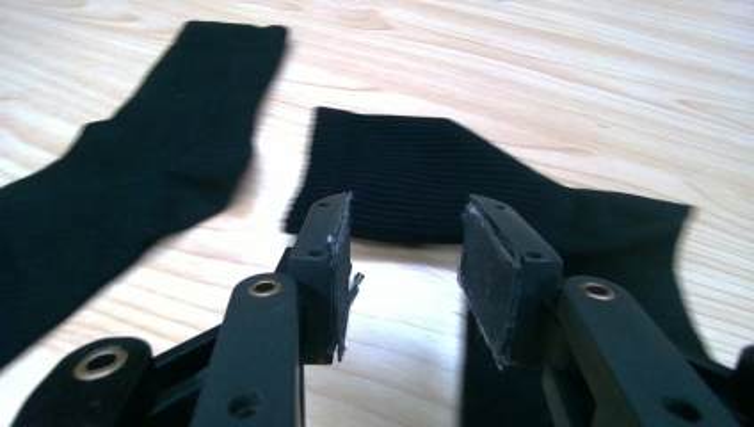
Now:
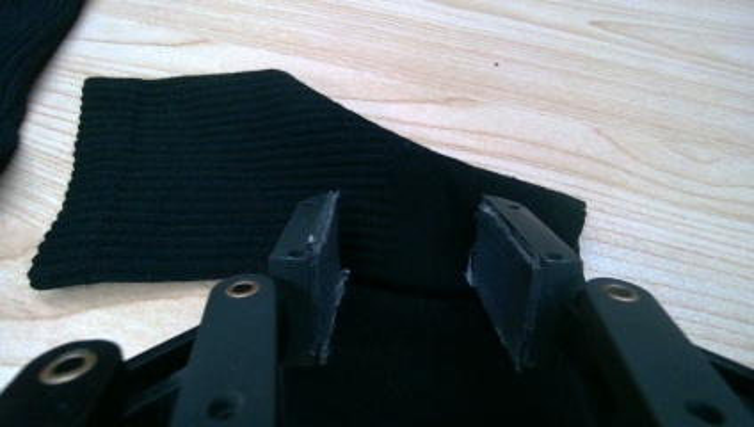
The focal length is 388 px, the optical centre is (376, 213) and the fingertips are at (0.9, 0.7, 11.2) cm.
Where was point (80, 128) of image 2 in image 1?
[315, 137]
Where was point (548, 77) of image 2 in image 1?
[645, 139]
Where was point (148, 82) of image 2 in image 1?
[358, 114]
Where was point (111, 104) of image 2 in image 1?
[334, 124]
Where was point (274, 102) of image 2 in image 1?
[448, 137]
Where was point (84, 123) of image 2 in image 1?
[318, 134]
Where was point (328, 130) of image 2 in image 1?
[488, 159]
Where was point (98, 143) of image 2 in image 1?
[326, 146]
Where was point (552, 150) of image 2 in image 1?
[652, 193]
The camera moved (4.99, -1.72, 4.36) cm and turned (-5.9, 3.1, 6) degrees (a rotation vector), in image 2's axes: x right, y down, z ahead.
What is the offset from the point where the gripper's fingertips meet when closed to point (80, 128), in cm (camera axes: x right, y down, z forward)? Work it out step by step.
Match in image 1: (315, 137)
Lens distortion: small
Corrected for the turn = (315, 137) rotated by (5.9, -3.1, -6) degrees = (281, 102)
Disparity in x = 281 − 80 = 201 px
Pixels from centre = 281 − 376 = -95 px
Depth = (focal length × move right − pixels from centre × move ahead) / disparity = (388 × 4.99 − (-95) × 4.36) / 201 = (1936.12 − (-414.2)) / 201 = 2350.32 / 201 = 11.7 cm
Right of the camera = (x − centre x) × depth / focal length = (80 − 376) × 11.7 / 388 = -8.9 cm
Down from the camera = (y − centre y) × depth / focal length = (128 − 213) × 11.7 / 388 = -2.6 cm
From the fingertips = (right, down, depth) − fingertips = (-8.9, -2.6, 11.7) − (0.9, 0.7, 11.2) = (-9.8, -3.3, 0.5) cm
Between the fingers? no
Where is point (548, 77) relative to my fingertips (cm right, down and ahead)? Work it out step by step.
Match in image 1: (645, 139)
Lens distortion: small
Corrected for the turn = (645, 139) rotated by (5.9, -3.1, -6) degrees = (611, 73)
Disparity in x = 611 − 548 = 63 px
Pixels from centre = 611 − 376 = 235 px
Depth = (focal length × move right − pixels from centre × move ahead) / disparity = (388 × 4.99 − 235 × 4.36) / 63 = (1936.12 − 1024.6) / 63 = 911.52 / 63 = 14.5 cm
Right of the camera = (x − centre x) × depth / focal length = (548 − 376) × 14.5 / 388 = 6.4 cm
Down from the camera = (y − centre y) × depth / focal length = (77 − 213) × 14.5 / 388 = -5.1 cm
From the fingertips = (right, down, depth) − fingertips = (6.4, -5.1, 14.5) − (0.9, 0.7, 11.2) = (5.5, -5.8, 3.3) cm
Between the fingers? no
